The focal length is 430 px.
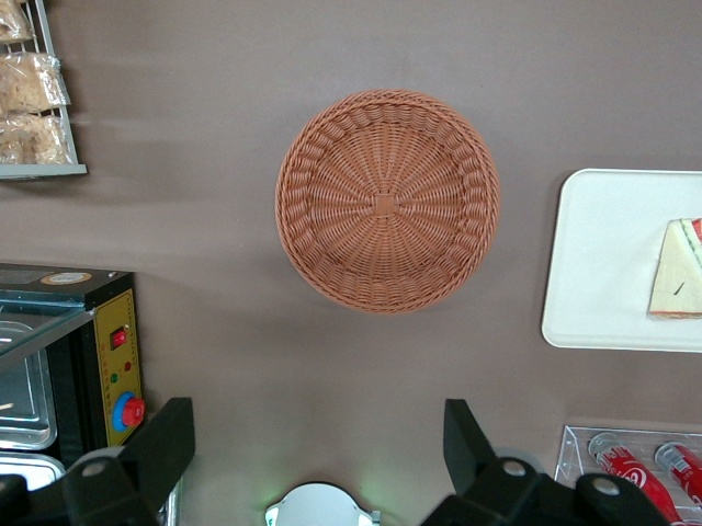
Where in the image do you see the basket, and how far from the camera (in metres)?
[388, 201], 0.598 metres

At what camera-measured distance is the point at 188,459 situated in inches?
5.59

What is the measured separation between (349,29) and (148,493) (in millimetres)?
581

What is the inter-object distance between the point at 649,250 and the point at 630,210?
0.221 ft

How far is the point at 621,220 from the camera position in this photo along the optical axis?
1.965 feet

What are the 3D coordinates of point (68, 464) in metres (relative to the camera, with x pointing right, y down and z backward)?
(-0.404, 0.277, -0.599)

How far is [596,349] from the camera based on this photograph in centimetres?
65.0

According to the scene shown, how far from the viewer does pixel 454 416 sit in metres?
0.13

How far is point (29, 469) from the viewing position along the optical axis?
1.995ft

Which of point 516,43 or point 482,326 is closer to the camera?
point 516,43

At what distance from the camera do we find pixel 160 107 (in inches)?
23.33

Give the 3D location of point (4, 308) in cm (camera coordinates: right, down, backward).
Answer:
(-45.2, 5.1, -54.8)

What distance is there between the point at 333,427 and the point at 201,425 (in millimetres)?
226

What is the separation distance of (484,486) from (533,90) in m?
0.59

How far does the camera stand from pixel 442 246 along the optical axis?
606 millimetres

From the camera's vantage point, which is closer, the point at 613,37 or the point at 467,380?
the point at 613,37

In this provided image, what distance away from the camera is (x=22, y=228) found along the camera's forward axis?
646mm

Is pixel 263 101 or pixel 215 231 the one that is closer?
pixel 263 101
